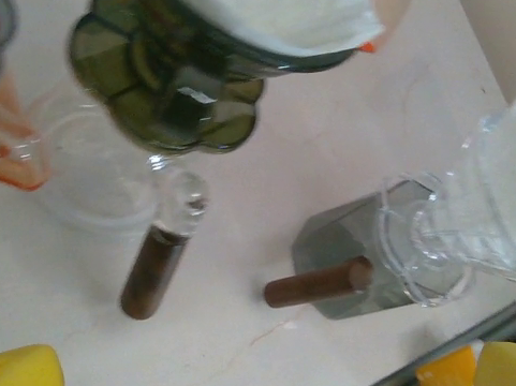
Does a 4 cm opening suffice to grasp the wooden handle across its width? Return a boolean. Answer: true
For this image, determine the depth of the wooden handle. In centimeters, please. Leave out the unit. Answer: 26
